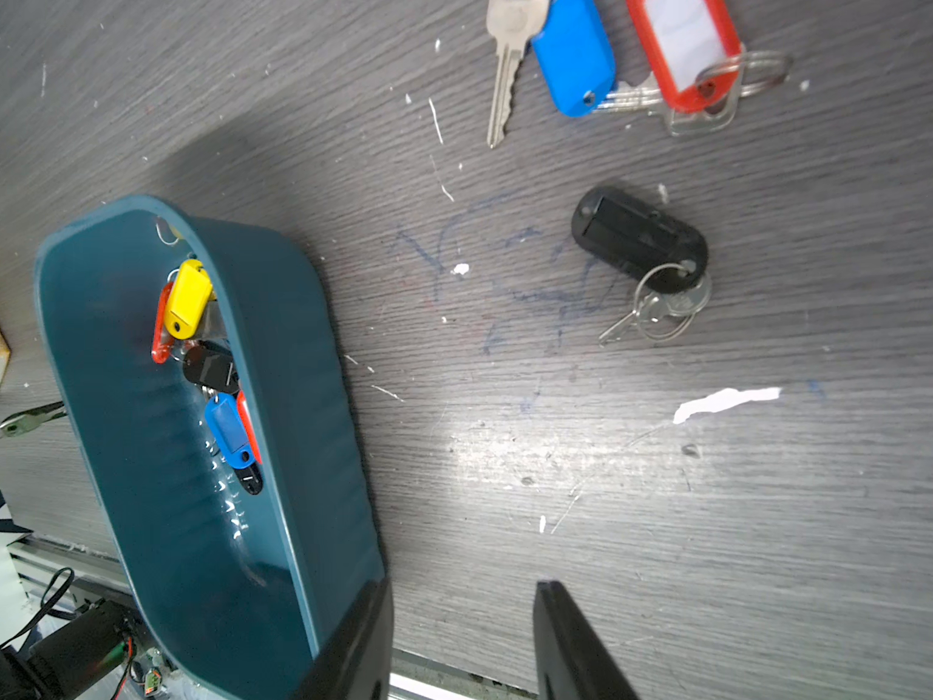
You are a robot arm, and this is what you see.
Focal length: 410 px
the black-tagged key @ (623, 229) or the yellow tag @ (190, 294) nearer to camera
Reply in plain English.
The black-tagged key is the nearer one.
What's your best estimate of how long the black-tagged key @ (623, 229) is? Reply in plain English.
close to 1.9 inches
At what distance from the camera does the red-tagged key @ (688, 34) appear? Reply in plain English.
Roughly 4.8 inches.
